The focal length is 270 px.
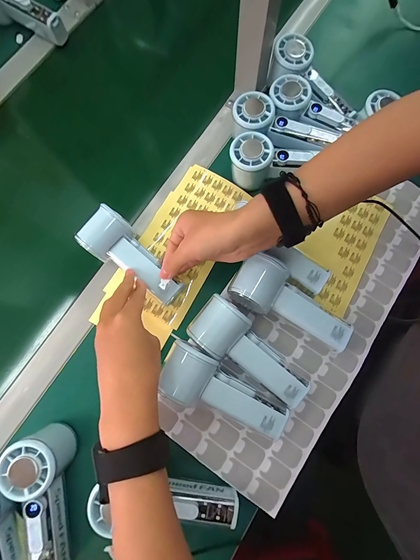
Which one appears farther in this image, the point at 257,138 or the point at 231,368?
the point at 257,138

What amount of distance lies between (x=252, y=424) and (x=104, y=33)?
809mm

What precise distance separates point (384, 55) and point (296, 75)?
1.096ft

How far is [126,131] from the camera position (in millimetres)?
778

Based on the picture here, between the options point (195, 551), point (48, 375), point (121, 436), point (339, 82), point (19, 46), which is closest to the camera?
point (121, 436)

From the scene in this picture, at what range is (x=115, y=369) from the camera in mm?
249

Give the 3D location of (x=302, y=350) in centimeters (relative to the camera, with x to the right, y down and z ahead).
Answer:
(11.9, 9.2, 34.6)

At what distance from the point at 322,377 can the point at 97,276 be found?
0.324 meters

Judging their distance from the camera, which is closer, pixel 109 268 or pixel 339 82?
pixel 109 268

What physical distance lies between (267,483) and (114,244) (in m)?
0.347

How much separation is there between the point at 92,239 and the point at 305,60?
15.40 inches

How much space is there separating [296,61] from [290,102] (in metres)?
0.071

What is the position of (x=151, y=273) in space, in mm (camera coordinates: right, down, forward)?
(-74, -7, 354)

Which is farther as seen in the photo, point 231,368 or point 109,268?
point 109,268

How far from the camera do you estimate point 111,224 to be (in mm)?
350

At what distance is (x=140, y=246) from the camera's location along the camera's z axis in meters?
0.364

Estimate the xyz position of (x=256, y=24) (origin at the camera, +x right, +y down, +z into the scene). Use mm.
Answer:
(59, -323, 348)

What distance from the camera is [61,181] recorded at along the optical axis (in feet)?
2.853

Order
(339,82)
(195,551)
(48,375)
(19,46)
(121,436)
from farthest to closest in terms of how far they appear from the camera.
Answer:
(339,82) → (19,46) → (48,375) → (195,551) → (121,436)

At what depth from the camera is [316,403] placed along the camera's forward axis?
337 mm

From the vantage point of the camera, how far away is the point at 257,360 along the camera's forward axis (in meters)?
0.317

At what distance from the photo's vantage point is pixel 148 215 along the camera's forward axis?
0.418m

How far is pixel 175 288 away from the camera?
1.158ft
